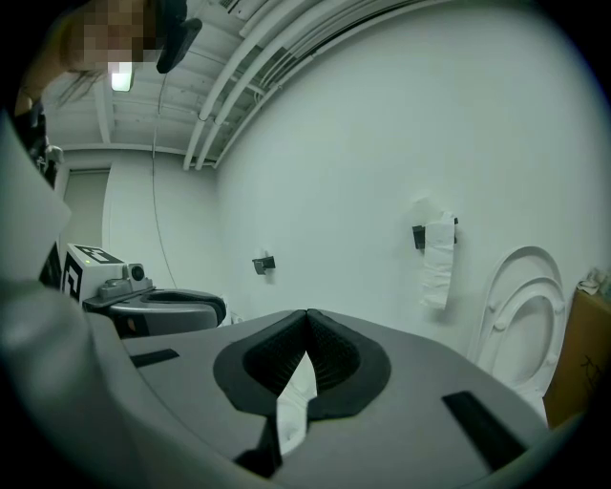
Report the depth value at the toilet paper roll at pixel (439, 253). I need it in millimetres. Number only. 408
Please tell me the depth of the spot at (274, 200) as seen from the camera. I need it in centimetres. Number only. 109.3
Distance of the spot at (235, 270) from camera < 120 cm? no
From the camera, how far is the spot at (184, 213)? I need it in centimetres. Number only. 158.7
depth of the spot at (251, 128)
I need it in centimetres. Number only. 125.6
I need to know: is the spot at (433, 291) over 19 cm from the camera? yes
